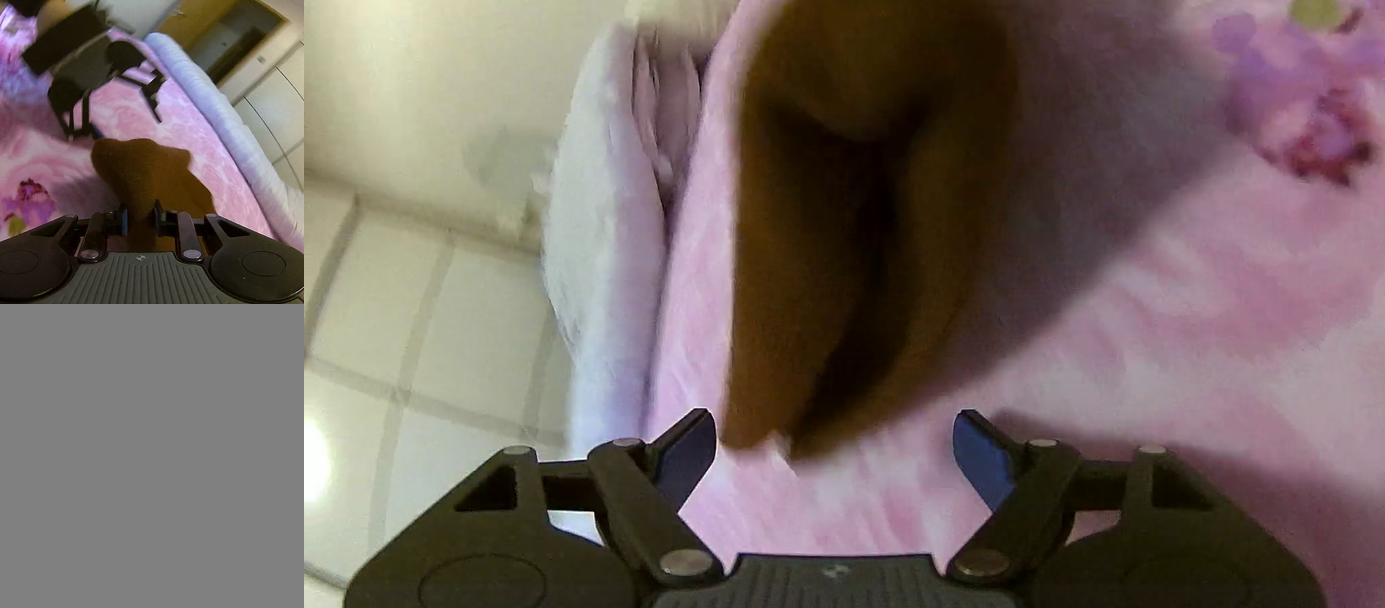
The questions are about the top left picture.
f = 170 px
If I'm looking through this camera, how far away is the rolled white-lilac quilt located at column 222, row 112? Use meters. 0.691
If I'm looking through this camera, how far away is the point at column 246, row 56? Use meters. 1.537
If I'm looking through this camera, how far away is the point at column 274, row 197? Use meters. 0.563
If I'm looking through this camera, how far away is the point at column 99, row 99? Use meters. 0.313
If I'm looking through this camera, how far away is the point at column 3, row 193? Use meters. 0.117
